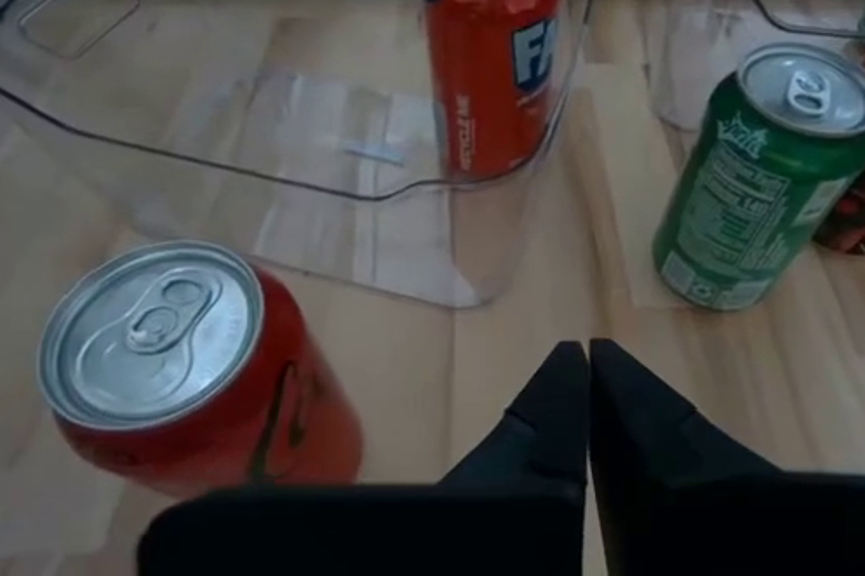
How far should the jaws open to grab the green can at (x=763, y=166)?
0.064 metres.
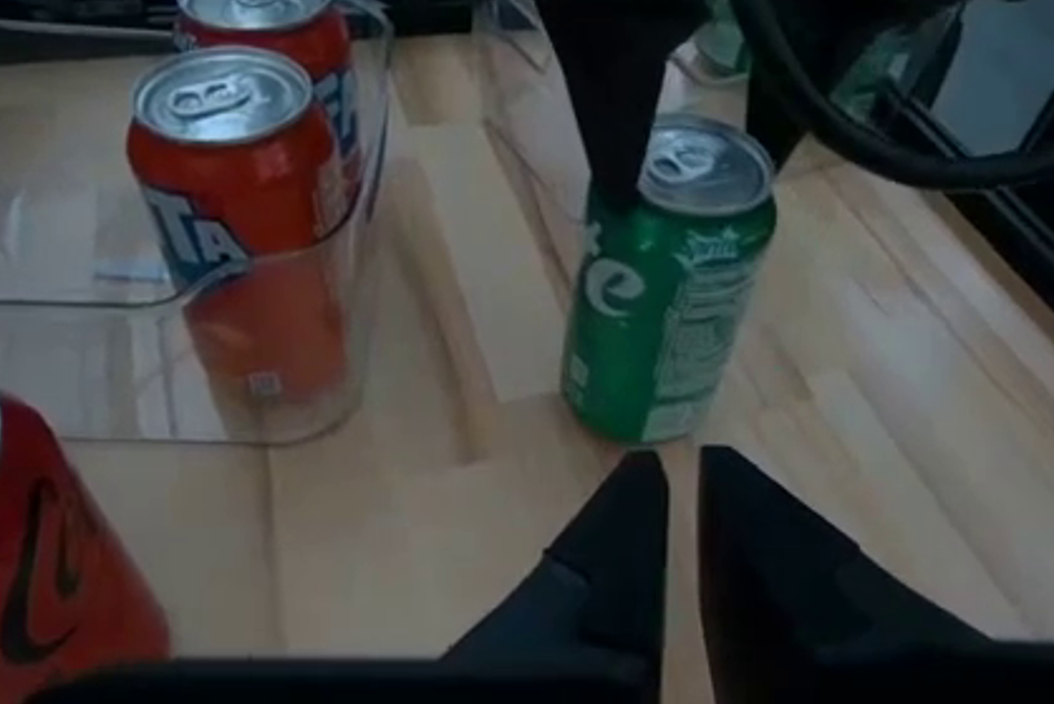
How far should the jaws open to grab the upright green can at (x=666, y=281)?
0.059 metres.
